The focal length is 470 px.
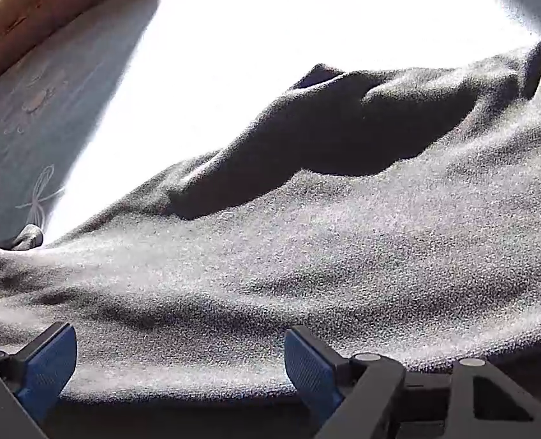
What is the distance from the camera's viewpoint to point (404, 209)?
0.700ft

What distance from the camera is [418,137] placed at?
0.236m

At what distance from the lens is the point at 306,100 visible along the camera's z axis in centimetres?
27.0

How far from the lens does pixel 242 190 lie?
0.887 feet

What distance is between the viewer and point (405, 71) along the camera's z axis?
251 millimetres

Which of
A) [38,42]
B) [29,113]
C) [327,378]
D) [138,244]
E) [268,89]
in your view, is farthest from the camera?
[38,42]

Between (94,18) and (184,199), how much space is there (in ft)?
2.549

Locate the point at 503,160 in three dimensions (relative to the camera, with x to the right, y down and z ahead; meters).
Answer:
(0.108, -0.027, 0.199)

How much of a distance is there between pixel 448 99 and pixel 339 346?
137 millimetres

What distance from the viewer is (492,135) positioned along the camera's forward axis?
0.690 feet

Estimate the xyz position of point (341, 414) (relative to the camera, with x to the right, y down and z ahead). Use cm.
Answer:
(1.2, 3.0, 7.0)

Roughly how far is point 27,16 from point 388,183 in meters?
1.175

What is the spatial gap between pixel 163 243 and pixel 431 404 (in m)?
0.216

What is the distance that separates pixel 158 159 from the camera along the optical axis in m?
0.371

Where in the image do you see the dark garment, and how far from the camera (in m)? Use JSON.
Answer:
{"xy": [358, 244], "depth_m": 0.212}

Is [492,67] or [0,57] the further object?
[0,57]

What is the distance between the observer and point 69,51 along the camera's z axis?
817 mm
